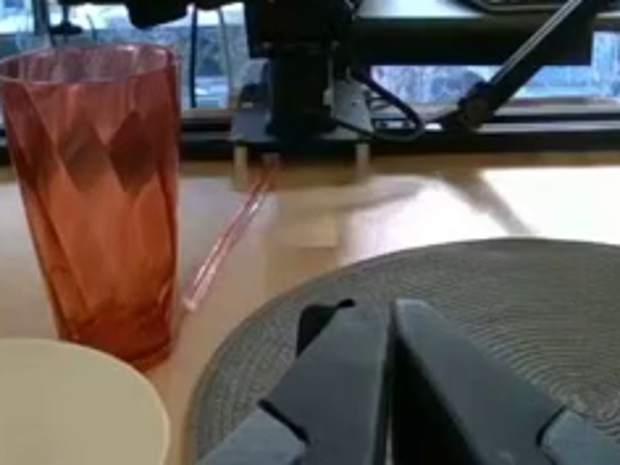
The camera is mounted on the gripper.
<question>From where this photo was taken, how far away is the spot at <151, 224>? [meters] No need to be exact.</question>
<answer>~0.43 meters</answer>
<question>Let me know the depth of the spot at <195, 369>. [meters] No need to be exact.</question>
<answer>~0.46 meters</answer>
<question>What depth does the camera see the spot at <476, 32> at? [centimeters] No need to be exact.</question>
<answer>~104 centimeters</answer>
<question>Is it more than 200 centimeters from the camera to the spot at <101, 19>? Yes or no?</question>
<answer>no</answer>
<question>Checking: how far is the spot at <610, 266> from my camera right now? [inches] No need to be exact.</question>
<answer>~21 inches</answer>
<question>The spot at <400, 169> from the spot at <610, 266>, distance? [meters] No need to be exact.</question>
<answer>~0.25 meters</answer>
